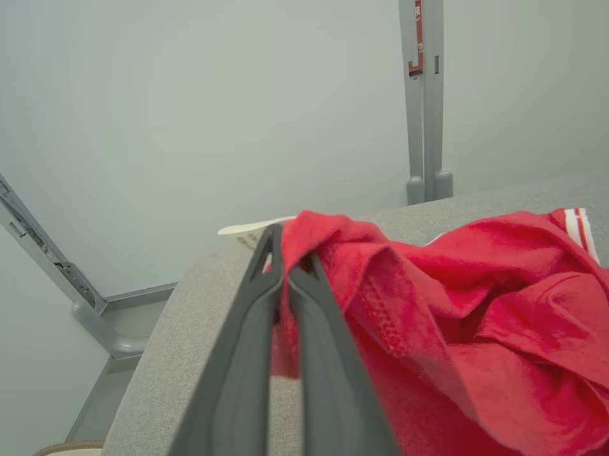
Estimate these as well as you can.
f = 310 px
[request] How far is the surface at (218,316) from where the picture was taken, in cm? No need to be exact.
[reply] 37
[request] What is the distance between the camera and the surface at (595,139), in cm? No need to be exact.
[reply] 72
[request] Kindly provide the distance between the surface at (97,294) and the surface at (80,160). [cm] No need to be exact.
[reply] 47
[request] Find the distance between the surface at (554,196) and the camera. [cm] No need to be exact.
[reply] 41
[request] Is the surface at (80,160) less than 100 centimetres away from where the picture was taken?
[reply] Yes.
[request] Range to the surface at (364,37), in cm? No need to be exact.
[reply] 58
